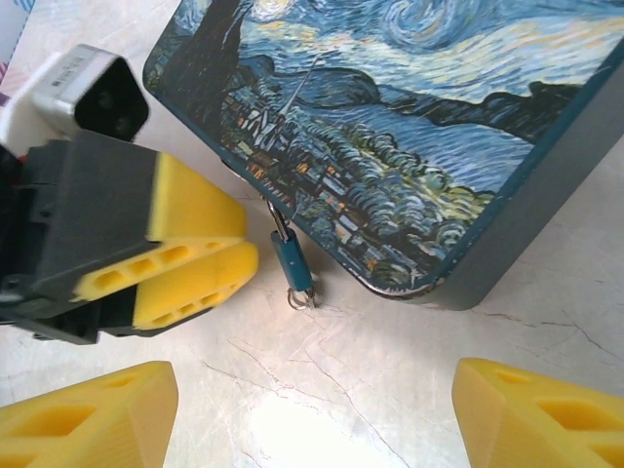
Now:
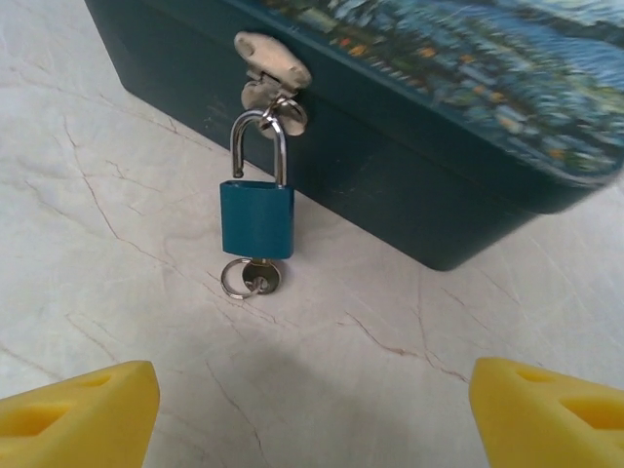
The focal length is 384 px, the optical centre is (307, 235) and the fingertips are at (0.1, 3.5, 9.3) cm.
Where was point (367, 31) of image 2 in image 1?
[268, 155]
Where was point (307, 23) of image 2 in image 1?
[237, 154]
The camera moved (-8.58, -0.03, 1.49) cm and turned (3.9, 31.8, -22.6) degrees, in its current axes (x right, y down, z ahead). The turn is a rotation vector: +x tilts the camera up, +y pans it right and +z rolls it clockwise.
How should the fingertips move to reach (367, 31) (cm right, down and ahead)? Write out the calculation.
Match in image 1: (268, 155)
Lens distortion: small
With the camera's turn undone = (268, 155) rotated by (-3.9, -31.8, 22.6) degrees = (62, 109)
Shift in x = 62 - 367 = -305 px
Pixels from centre = 62 - 307 = -245 px
Depth = (focal length * move right - pixels from centre * move ahead) / shift = (384 * (-8.58) - (-245) * 1.49) / (-305) = (-3294.72 - (-365.05)) / (-305) = -2929.67 / (-305) = 9.6 cm
Right of the camera = (x - centre x) * depth / focal length = (367 - 307) * 9.6 / 384 = 1.5 cm
Down from the camera = (y - centre y) * depth / focal length = (31 - 235) * 9.6 / 384 = -5.1 cm
Offset = (right, down, depth) - fingertips = (1.5, -5.1, 9.6) - (0.1, 3.5, 9.3) = (1.4, -8.6, 0.3) cm
Would the fingertips close on that exact spot? no
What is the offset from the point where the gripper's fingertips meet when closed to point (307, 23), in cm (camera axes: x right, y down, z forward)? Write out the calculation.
Match in image 1: (237, 154)
Lens distortion: small
With the camera's turn undone = (237, 154) rotated by (-3.9, -31.8, 22.6) degrees = (20, 87)
Shift in x = 20 - 307 = -287 px
Pixels from centre = 20 - 307 = -287 px
Depth = (focal length * move right - pixels from centre * move ahead) / shift = (384 * (-8.58) - (-287) * 1.49) / (-287) = (-3294.72 - (-427.63)) / (-287) = -2867.09 / (-287) = 10.0 cm
Right of the camera = (x - centre x) * depth / focal length = (307 - 307) * 10.0 / 384 = 0.0 cm
Down from the camera = (y - centre y) * depth / focal length = (23 - 235) * 10.0 / 384 = -5.5 cm
Offset = (right, down, depth) - fingertips = (0.0, -5.5, 10.0) - (0.1, 3.5, 9.3) = (-0.1, -9.0, 0.7) cm
Would the fingertips close on that exact spot? no
